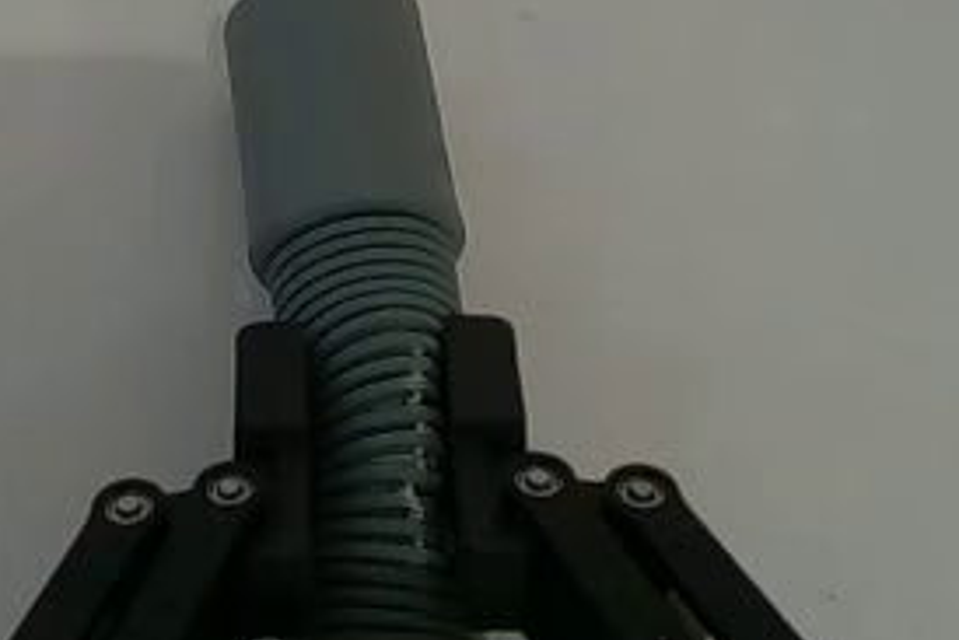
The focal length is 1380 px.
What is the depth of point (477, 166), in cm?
21.5
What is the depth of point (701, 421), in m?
0.197
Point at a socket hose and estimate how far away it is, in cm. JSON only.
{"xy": [334, 99], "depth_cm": 18.3}
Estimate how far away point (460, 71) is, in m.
0.223
